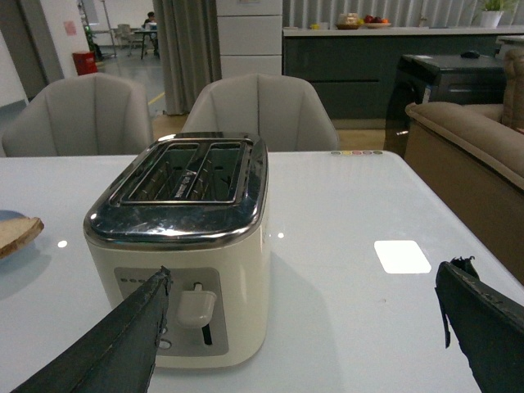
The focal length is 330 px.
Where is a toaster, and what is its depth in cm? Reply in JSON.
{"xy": [184, 210], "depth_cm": 26.6}
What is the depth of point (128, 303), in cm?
8.2
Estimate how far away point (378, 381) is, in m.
0.339
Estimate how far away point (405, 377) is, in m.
0.341
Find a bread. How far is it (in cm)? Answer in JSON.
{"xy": [19, 231], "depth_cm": 50.3}
